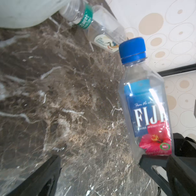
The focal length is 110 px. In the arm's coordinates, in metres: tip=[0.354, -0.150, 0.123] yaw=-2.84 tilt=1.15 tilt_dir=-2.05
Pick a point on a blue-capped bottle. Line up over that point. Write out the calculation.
Blue-capped bottle: pixel (145, 110)
Where the gripper would land: (42, 149)
Error right in the picture ≈ 0.039 m
Error up in the picture ≈ 0.043 m
Picture right, in the arm's axes = (cos(yaw), sin(yaw)) = (cos(-2.84), sin(-2.84)) = (-0.955, -0.297)
Picture up, in the arm's axes = (-sin(yaw), cos(yaw)) = (0.297, -0.955)
Move = error right × picture right + error up × picture up = 0.039 × (-0.955, -0.297) + 0.043 × (0.297, -0.955) = (-0.024, -0.053) m
Target = tip + move = (0.354, -0.150) + (-0.024, -0.053) = (0.330, -0.203) m
Distance to move = √((-0.024)² + (-0.053)²) = 0.058 m
Lined up already (within 0.02 m)? 0.058 ≥ 0.02, so no
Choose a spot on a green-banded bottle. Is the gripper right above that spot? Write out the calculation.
Green-banded bottle: pixel (101, 28)
Where the gripper would land: (42, 149)
Error right in the picture ≈ 0.062 m
Error up in the picture ≈ 0.211 m
Picture right, in the arm's axes = (cos(yaw), sin(yaw)) = (cos(-2.84), sin(-2.84)) = (-0.955, -0.297)
Picture up, in the arm's axes = (-sin(yaw), cos(yaw)) = (0.297, -0.955)
Move = error right × picture right + error up × picture up = 0.062 × (-0.955, -0.297) + 0.211 × (0.297, -0.955) = (0.003, -0.220) m
Target = tip + move = (0.354, -0.150) + (0.003, -0.220) = (0.357, -0.370) m
Distance to move = √(0.003² + (-0.220)²) = 0.220 m
Lined up (within 0.02 m)? 0.220 ≥ 0.02, so no
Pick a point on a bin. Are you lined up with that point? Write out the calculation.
Bin: pixel (8, 15)
Where the gripper would land: (42, 149)
Error right in the picture ≈ -0.067 m
Error up in the picture ≈ 0.130 m
Picture right, in the arm's axes = (cos(yaw), sin(yaw)) = (cos(-2.84), sin(-2.84)) = (-0.955, -0.297)
Picture up, in the arm's axes = (-sin(yaw), cos(yaw)) = (0.297, -0.955)
Move = error right × picture right + error up × picture up = -0.067 × (-0.955, -0.297) + 0.130 × (0.297, -0.955) = (0.103, -0.104) m
Target = tip + move = (0.354, -0.150) + (0.103, -0.104) = (0.457, -0.254) m
Distance to move = √(0.103² + (-0.104)²) = 0.146 m
Lined up (within 0.02 m)? 0.146 ≥ 0.02, so no
